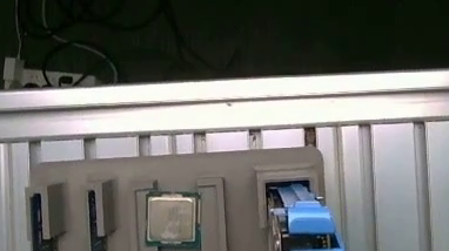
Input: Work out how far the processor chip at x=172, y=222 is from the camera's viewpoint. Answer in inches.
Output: 12.4 inches
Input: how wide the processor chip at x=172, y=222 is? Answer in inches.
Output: 1.4 inches
